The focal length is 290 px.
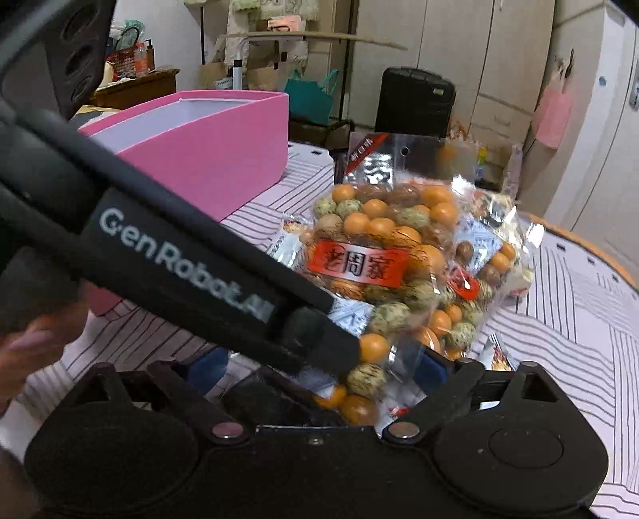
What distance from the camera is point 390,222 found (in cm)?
15.6

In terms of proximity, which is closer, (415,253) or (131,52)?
(415,253)

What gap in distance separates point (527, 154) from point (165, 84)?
1807 millimetres

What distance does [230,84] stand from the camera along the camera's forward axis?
136.8 centimetres

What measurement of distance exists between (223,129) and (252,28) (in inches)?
53.88

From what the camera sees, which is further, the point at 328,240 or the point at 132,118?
the point at 132,118

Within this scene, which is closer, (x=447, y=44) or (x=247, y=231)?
(x=247, y=231)

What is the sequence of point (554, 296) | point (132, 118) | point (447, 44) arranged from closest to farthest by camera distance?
point (554, 296), point (132, 118), point (447, 44)

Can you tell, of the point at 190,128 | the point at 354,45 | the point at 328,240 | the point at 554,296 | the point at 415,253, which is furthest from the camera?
the point at 354,45

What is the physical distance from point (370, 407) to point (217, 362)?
6.9 centimetres

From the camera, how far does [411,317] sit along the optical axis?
0.127 meters

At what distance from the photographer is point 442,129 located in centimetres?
121.9

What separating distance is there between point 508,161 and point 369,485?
5.638ft

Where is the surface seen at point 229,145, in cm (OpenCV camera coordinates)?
(-7.5, -11.5, 23.4)

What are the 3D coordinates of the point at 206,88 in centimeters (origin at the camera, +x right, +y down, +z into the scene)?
(-64.9, -113.2, 143.5)

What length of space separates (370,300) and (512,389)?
0.083 metres

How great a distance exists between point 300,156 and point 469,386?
0.413 meters

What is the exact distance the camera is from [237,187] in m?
0.269

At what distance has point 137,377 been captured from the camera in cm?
7.9

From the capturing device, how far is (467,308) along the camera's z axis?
0.534 feet

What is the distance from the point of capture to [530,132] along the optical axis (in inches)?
44.34

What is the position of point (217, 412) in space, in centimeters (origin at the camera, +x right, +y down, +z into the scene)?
(-2.3, 3.2, 6.3)

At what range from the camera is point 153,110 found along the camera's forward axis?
1.045 feet
